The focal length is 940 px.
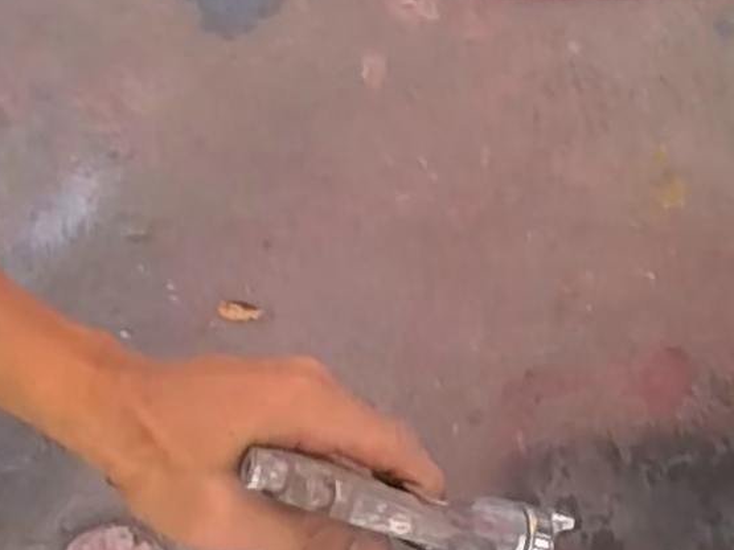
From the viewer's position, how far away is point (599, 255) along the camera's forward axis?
2.301 feet

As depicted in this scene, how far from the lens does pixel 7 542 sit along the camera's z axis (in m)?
0.65

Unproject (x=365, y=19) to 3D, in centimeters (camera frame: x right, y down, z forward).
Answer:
(-0.1, -19.6, 73.1)

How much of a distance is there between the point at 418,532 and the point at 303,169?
1.370ft

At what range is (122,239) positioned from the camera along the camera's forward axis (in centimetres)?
69.8

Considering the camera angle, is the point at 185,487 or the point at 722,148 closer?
the point at 185,487

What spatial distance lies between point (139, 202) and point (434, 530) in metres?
0.45

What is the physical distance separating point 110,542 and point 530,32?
487 mm

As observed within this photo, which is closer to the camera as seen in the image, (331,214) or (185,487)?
(185,487)

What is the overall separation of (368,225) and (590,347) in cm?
18.5

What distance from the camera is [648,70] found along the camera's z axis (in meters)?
0.72

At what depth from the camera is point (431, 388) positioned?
26.55 inches

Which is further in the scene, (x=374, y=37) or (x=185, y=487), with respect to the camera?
(x=374, y=37)

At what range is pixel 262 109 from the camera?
0.71m

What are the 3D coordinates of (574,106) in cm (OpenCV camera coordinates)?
(15.8, -12.8, 72.3)

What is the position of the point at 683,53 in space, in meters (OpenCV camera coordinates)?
(0.243, -0.170, 0.729)

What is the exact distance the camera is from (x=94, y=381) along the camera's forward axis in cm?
37.0

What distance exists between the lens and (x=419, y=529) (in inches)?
12.84

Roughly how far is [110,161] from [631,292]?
0.40 metres

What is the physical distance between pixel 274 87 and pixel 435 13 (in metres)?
0.14

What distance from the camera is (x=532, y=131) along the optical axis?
0.72m
